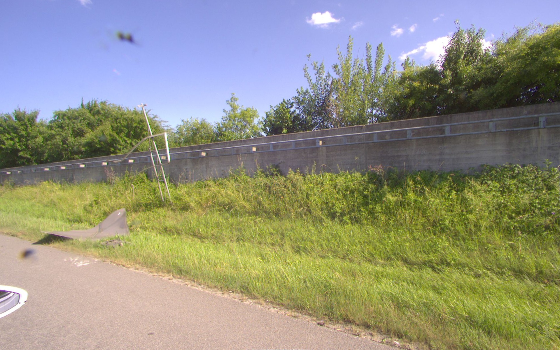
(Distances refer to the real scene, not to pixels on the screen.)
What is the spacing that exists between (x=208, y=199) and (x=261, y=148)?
2436mm

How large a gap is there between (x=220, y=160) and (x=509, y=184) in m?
8.69

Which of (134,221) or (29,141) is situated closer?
(134,221)

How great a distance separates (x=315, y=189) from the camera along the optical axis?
7848 mm

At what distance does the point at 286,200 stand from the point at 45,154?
25262 mm

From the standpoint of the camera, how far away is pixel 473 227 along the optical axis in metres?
5.43

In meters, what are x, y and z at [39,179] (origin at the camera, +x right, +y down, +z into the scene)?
(-17.37, -0.07, 20.63)

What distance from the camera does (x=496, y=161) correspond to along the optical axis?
6.47m

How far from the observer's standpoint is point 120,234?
754cm

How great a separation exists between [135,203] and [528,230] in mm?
11862

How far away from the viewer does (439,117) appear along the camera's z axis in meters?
7.07

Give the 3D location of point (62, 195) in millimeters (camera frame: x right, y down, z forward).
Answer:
(-11441, 787, 15068)

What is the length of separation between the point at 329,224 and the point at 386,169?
2.20 meters

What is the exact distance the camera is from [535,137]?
6117mm

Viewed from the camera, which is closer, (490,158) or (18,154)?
(490,158)

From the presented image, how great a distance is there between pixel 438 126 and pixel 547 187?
2330 millimetres

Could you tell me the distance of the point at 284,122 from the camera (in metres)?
10.7

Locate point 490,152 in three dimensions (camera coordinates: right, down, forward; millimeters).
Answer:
(4787, -620, 6520)

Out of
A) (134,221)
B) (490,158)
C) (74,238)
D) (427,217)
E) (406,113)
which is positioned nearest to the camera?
(427,217)

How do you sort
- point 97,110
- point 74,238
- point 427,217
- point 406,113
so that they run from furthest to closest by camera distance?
1. point 97,110
2. point 406,113
3. point 74,238
4. point 427,217

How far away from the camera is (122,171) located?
48.4 feet

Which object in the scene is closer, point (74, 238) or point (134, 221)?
point (74, 238)

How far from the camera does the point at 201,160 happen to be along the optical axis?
11546 millimetres
